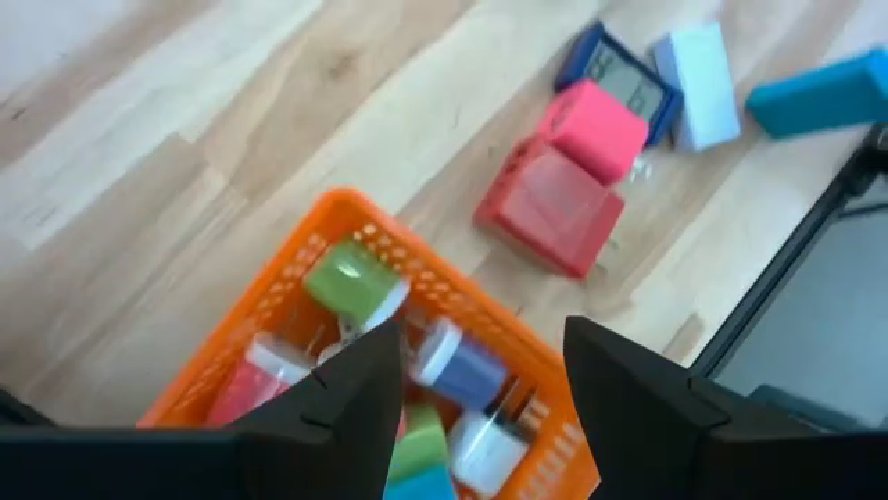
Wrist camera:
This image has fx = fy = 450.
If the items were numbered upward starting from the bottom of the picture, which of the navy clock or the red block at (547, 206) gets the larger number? The navy clock.
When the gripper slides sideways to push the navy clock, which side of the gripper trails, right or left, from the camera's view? Left.
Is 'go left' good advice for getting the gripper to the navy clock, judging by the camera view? No.
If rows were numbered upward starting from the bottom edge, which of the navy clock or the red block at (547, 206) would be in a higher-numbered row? The navy clock.
